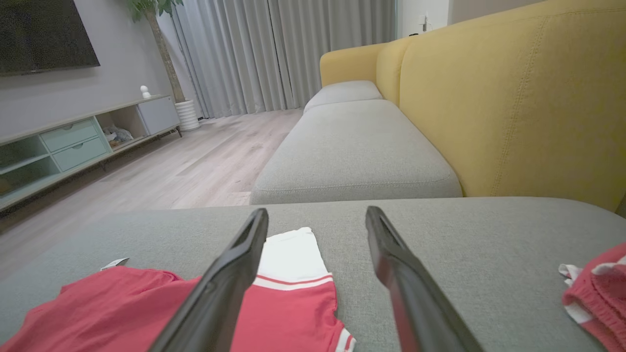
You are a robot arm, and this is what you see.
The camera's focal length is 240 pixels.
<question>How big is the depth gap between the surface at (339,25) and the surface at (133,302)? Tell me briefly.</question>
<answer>Approximately 2804mm.</answer>
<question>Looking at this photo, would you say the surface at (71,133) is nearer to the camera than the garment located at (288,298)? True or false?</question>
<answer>False.</answer>
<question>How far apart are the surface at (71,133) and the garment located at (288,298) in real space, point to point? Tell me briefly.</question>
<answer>Approximately 2354mm.</answer>
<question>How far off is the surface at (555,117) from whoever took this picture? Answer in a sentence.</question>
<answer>I'd say 414mm.</answer>
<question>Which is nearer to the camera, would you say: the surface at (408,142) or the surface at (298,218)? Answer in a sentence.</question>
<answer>The surface at (298,218) is nearer.</answer>
